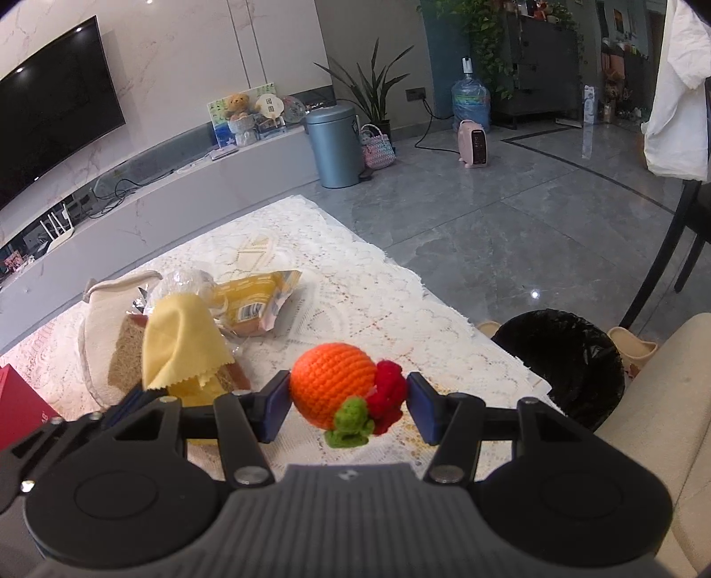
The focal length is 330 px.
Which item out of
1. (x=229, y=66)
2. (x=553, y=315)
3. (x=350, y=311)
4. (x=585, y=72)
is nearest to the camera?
(x=350, y=311)

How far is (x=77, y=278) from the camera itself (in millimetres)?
1278

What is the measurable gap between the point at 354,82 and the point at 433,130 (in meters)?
0.737

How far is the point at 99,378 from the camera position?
23.0cm

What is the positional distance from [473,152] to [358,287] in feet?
4.608

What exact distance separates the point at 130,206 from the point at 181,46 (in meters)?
0.854

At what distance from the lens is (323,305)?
12.57 inches

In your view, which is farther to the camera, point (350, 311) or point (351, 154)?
point (351, 154)

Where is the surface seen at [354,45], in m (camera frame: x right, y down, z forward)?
(0.022, -1.492, 1.515)

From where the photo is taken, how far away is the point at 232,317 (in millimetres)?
294

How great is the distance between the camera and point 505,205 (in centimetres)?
115.8

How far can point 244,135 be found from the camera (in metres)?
1.451

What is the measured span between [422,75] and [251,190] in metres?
1.376

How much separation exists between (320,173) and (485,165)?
0.828 meters

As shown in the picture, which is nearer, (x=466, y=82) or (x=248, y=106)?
(x=248, y=106)

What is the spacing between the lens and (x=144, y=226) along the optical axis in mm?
1354

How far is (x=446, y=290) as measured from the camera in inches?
34.29

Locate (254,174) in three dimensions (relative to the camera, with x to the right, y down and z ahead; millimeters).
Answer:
(-467, -619, 1488)

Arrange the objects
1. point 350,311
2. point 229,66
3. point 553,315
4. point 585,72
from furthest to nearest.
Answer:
point 585,72, point 229,66, point 553,315, point 350,311

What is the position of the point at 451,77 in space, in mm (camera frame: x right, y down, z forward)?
(700, -1565, 1860)

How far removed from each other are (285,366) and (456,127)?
90.13 inches

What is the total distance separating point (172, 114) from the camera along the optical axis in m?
1.320

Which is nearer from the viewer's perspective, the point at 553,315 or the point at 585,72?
the point at 553,315
